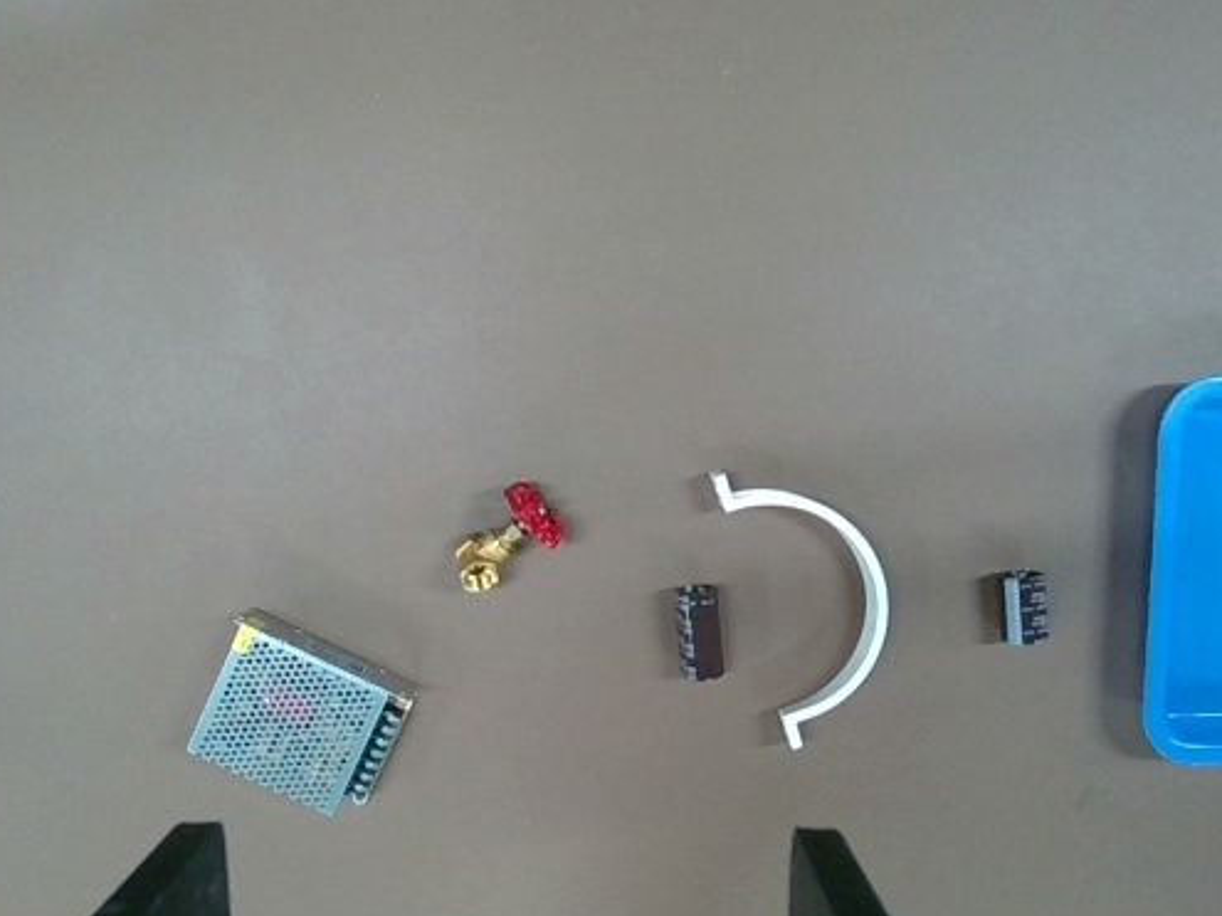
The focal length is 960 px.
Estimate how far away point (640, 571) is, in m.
0.669
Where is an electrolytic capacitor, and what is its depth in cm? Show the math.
Location: (699, 645)
Edges: (695, 583), (703, 679)
Apparent size = sqrt((703 - 695)^2 + (679 - 583)^2) = 96 px
Actual size: about 6.5 cm
Distance from the camera = focal length * actual size / apparent size = 960 * 6.5 / 96 = 65.0 cm
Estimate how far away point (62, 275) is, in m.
0.646
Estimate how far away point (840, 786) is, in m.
0.687
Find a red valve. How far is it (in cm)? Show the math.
Location: (536, 519)
Edges: (511, 485), (557, 546)
Apparent size = sqrt((557 - 511)^2 + (546 - 485)^2) = 76 px
Actual size: about 5.0 cm
Distance from the camera = focal length * actual size / apparent size = 960 * 5.0 / 76 = 63.2 cm
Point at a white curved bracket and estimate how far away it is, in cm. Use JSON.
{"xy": [761, 497], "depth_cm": 63.9}
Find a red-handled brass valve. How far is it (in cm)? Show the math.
Location: (480, 556)
Edges: (457, 564), (549, 506)
Apparent size = sqrt((549 - 457)^2 + (564 - 506)^2) = 109 px
Actual size: about 7.5 cm
Distance from the camera = focal length * actual size / apparent size = 960 * 7.5 / 109 = 66.1 cm
